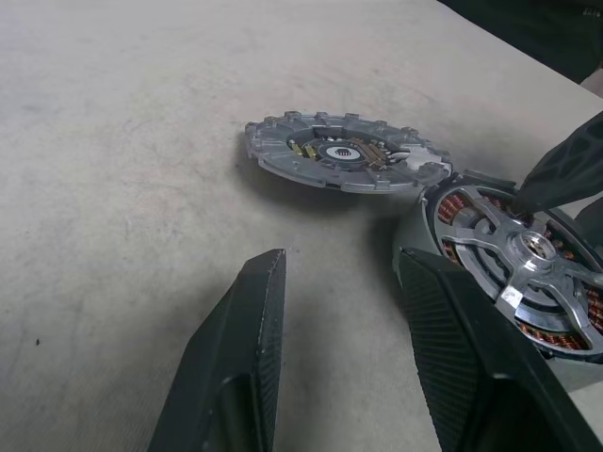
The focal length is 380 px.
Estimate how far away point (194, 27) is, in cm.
25.4
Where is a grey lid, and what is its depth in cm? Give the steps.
Location: (349, 153)
Opposite edges: (247, 147), (448, 158)
Apparent size = sqrt((448 - 247)^2 + (158 - 147)^2) = 201 px
Real size: about 8.7 cm
Depth = focal length * real size / apparent size = 380 * 8.7 / 201 = 16.4 cm
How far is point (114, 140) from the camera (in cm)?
15.8
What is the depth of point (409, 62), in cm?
32.2
